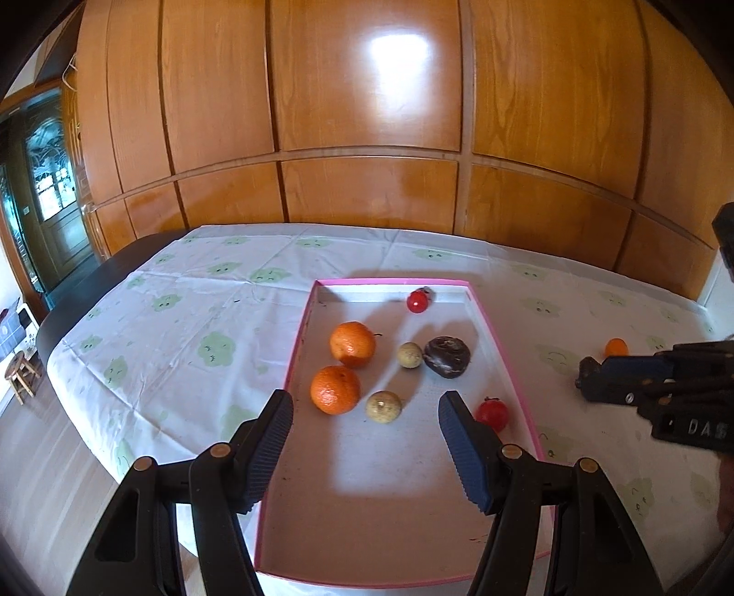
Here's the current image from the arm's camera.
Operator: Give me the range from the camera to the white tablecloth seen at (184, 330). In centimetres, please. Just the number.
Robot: 31.6
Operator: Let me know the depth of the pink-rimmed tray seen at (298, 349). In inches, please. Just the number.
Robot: 9.8
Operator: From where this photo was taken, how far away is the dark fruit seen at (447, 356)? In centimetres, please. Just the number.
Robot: 23.7
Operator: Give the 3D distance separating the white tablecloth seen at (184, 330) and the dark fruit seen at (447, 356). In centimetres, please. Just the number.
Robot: 32.0
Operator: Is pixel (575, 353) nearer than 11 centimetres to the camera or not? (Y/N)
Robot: N
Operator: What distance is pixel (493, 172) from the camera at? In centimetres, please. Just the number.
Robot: 42.3
